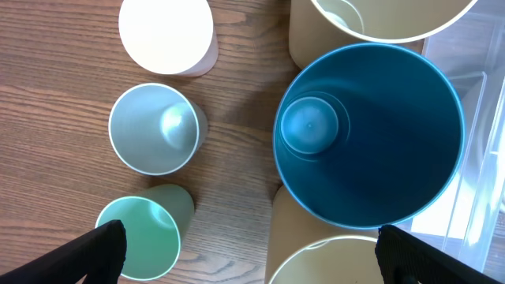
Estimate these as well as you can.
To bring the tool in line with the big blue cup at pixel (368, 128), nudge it right.
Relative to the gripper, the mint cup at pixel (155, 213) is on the left.
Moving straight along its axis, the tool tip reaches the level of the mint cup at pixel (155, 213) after 16.5 cm.
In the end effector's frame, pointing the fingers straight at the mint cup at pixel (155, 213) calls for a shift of 11.7 cm to the left and 13.7 cm down.
